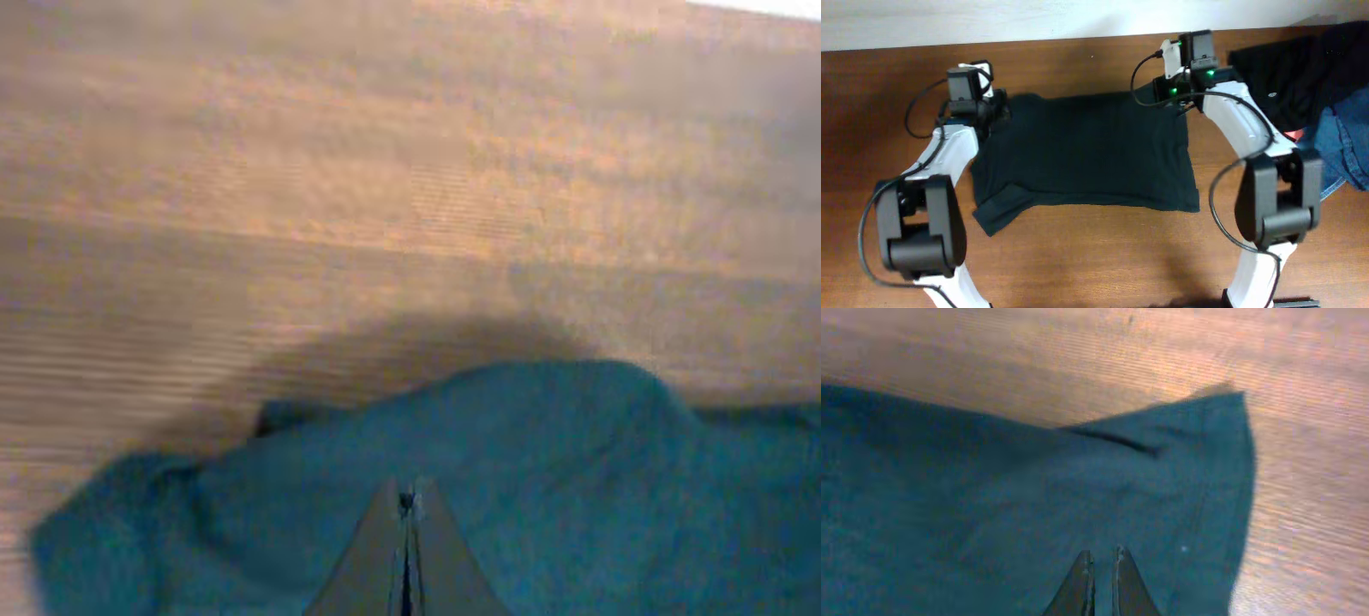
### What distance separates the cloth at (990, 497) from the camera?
20.0 centimetres

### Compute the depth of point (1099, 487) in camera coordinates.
19.5 centimetres

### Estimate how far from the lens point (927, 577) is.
19.7 centimetres

